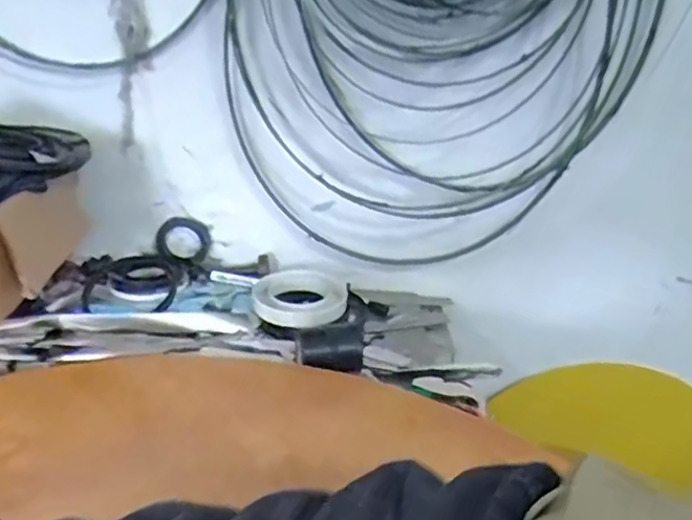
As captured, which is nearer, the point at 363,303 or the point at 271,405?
the point at 271,405

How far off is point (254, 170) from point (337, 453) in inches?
18.92

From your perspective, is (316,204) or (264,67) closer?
(264,67)

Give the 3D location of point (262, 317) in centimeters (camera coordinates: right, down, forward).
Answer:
(-12.0, 8.3, 92.6)

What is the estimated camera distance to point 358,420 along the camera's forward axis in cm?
69.0

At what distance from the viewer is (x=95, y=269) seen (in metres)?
0.999

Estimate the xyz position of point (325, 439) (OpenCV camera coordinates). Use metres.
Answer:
(-0.022, 0.189, 0.675)

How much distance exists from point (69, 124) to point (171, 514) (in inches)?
31.34

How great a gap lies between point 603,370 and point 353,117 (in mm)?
644

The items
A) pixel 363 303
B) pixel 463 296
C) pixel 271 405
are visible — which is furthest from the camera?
pixel 463 296

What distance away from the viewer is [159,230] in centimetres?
103.0

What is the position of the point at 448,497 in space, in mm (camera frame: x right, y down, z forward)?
(44, 102, 277)

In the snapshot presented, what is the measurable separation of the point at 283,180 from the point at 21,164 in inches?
15.00

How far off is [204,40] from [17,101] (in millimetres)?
307

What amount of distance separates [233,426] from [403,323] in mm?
408

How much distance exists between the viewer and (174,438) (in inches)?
24.78

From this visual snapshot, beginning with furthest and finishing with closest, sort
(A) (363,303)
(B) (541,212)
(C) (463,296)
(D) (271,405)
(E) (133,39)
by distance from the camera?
(C) (463,296) → (B) (541,212) → (A) (363,303) → (E) (133,39) → (D) (271,405)

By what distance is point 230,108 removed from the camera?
0.928m

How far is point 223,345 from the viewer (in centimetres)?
88.7

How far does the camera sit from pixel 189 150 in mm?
975

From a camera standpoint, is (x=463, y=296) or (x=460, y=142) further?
(x=463, y=296)

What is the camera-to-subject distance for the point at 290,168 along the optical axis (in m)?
0.972

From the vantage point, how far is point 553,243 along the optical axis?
4.034 ft
